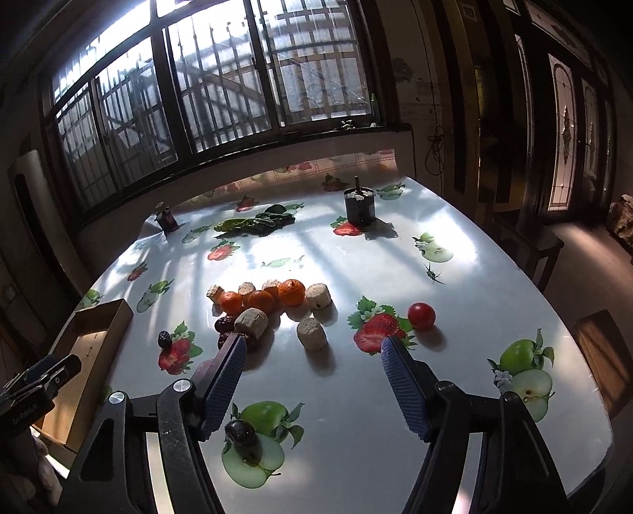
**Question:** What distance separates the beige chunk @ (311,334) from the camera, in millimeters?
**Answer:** 237 millimeters.

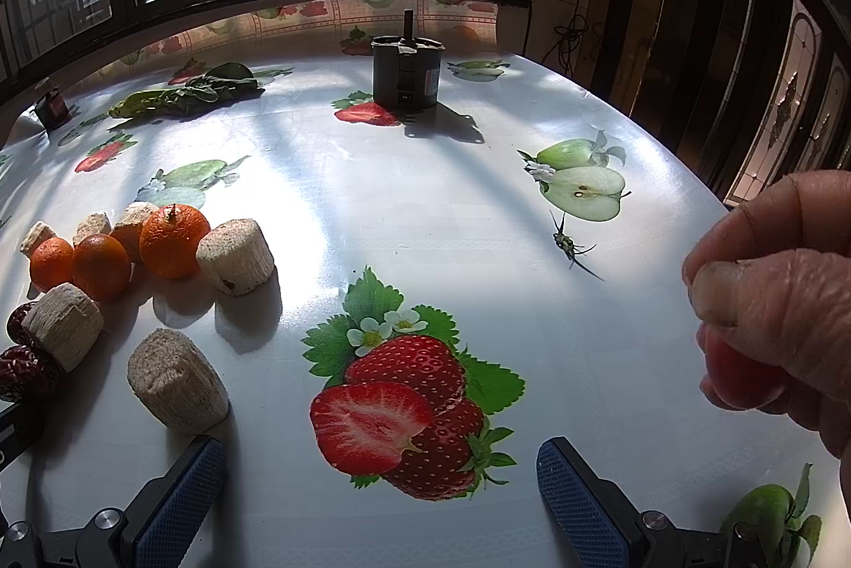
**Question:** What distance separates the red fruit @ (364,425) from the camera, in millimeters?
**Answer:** 118 millimeters.

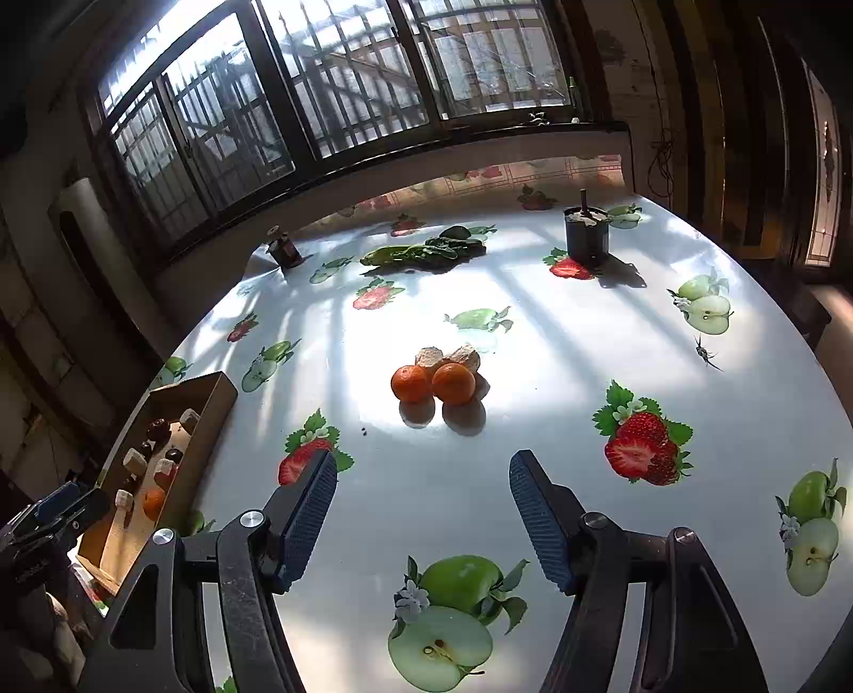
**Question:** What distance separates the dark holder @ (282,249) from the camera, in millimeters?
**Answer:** 660 millimeters.

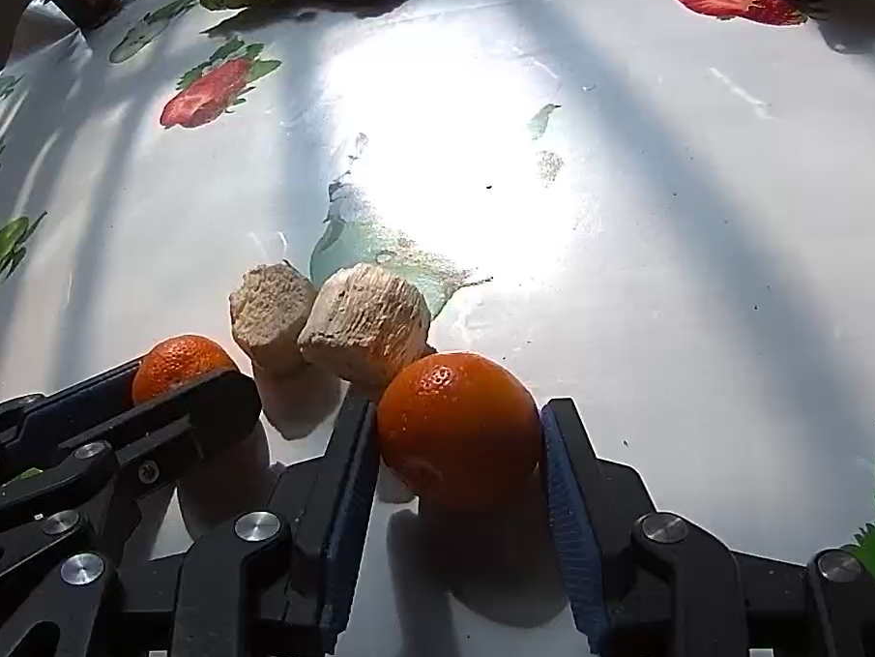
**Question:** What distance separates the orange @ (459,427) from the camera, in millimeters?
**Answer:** 104 millimeters.

